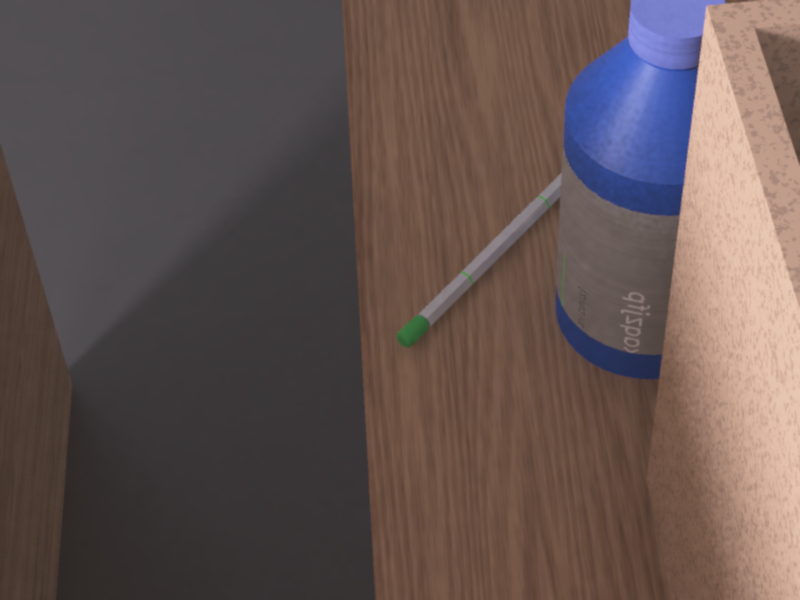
The camera depth at the surface at 186,194 is 183 centimeters.
The actual distance between the pencil at 478,266 and the surface at 645,149 is close to 13 centimeters.
The distance between the lens and the pencil at 478,266 is 68 centimeters.
Relative to the camera, the surface at 572,211 sits at a depth of 61 centimeters.
Given the surface at 552,142 and the surface at 542,470, the farther one from the lens is the surface at 552,142.
